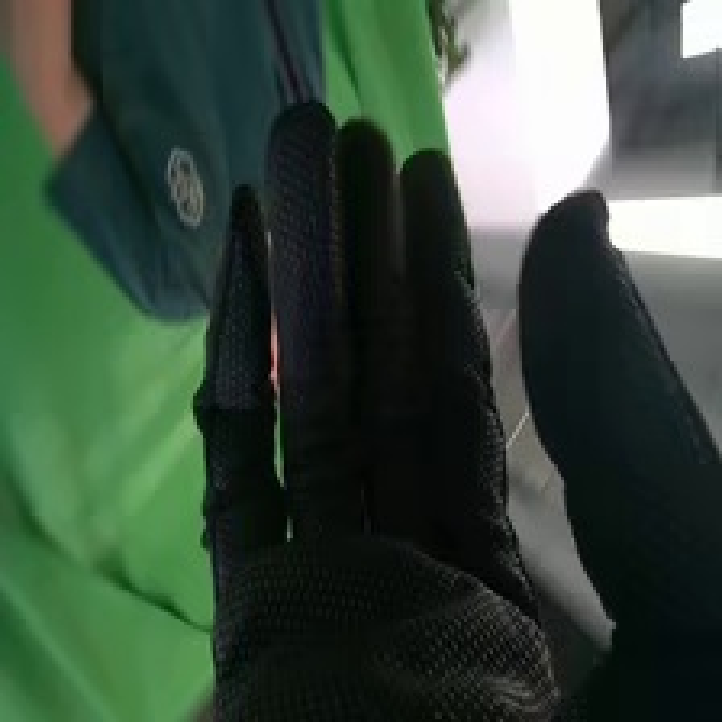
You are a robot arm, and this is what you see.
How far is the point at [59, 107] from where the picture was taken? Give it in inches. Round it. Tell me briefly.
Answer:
The depth is 23 inches.
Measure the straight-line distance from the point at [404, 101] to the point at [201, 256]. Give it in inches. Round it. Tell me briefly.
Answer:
About 39 inches.
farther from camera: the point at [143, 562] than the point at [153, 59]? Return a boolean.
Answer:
True
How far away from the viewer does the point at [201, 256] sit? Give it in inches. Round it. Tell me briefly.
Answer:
Roughly 29 inches from the viewpoint.
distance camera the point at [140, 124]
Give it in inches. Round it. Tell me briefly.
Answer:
That's 25 inches.
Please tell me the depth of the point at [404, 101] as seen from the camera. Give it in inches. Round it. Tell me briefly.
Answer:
The point at [404, 101] sits about 58 inches away.
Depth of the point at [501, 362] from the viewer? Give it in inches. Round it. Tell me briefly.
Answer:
Roughly 134 inches.
